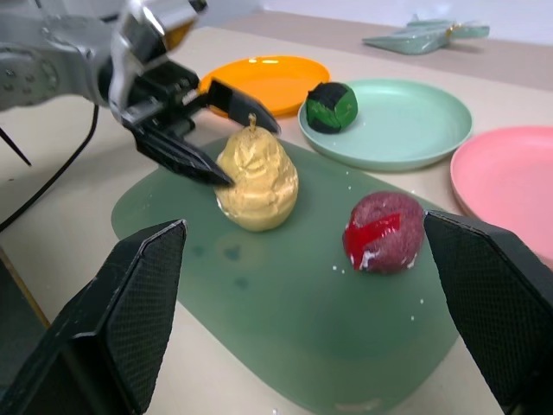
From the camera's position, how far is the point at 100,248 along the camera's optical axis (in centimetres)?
30.0

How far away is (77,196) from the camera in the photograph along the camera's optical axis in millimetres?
359

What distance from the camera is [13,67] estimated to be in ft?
0.823

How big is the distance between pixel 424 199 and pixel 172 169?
22.0 cm

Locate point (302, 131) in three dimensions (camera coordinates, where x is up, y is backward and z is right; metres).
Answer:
(0.084, -0.386, 0.035)

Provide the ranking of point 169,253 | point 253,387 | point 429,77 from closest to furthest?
point 169,253 → point 253,387 → point 429,77

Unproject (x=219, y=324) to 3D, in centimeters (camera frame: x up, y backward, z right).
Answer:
(-8.2, -23.6, -3.7)

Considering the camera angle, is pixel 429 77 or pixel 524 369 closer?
pixel 524 369

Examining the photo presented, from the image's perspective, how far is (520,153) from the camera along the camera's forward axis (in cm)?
33.7

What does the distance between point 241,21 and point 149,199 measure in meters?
0.707

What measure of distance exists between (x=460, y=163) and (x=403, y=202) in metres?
0.139

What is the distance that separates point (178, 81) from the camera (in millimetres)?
275

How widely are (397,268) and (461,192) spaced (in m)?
0.113

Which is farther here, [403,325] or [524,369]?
[403,325]

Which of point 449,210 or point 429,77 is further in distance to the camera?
point 429,77

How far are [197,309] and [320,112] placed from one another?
25.0cm

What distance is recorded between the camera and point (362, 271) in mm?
256

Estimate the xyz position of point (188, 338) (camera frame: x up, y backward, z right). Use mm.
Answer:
(-90, -231, -57)

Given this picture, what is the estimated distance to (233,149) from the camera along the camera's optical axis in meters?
0.256

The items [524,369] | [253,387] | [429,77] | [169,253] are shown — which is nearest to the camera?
[524,369]

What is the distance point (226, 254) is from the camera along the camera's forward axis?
0.923ft

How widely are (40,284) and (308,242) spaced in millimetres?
222

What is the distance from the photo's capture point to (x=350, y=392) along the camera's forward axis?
7.67 inches
